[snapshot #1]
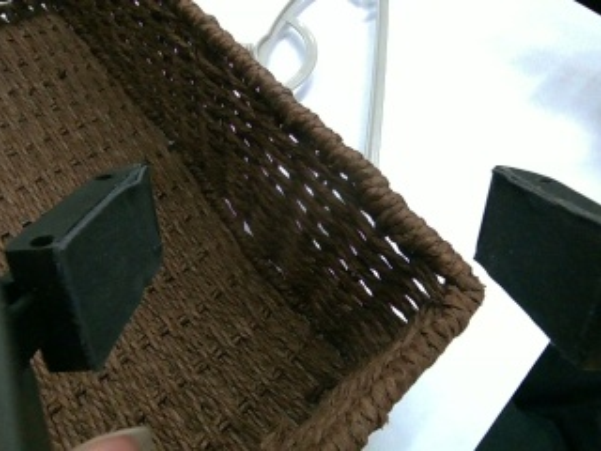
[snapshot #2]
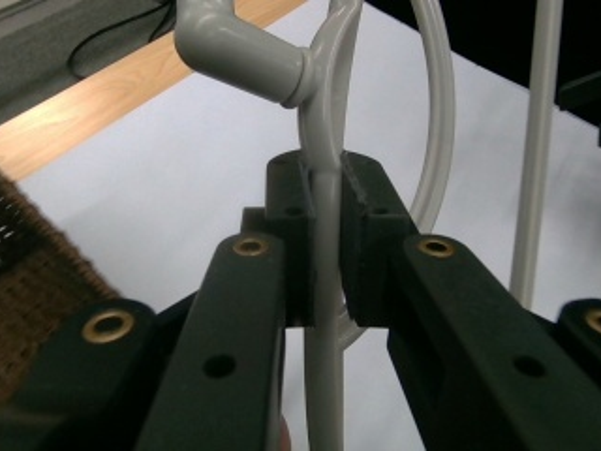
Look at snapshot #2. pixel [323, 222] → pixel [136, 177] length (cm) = 34.6
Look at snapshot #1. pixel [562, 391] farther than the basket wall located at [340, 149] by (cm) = 19.0
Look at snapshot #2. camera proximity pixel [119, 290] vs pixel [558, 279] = pixel [119, 290]
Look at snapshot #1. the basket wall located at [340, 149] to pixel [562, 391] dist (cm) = 32.0
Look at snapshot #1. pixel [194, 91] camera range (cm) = 20.8
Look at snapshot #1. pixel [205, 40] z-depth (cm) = 17.2
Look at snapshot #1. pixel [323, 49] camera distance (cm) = 36.9
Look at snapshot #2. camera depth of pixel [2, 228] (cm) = 31.2
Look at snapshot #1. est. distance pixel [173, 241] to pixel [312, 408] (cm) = 12.2
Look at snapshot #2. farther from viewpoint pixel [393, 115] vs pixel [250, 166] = pixel [393, 115]
